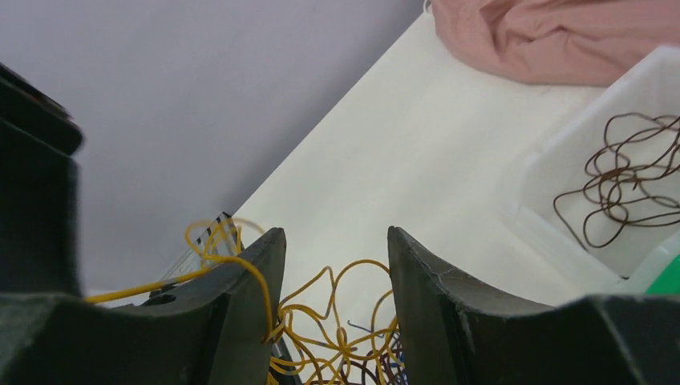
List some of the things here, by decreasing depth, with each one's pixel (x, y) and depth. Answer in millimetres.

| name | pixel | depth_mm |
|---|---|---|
| pink cloth | [568, 42] | 389 |
| white plastic bin | [528, 188] | 306 |
| brown string bundle | [621, 189] | 303 |
| green object | [668, 282] | 209 |

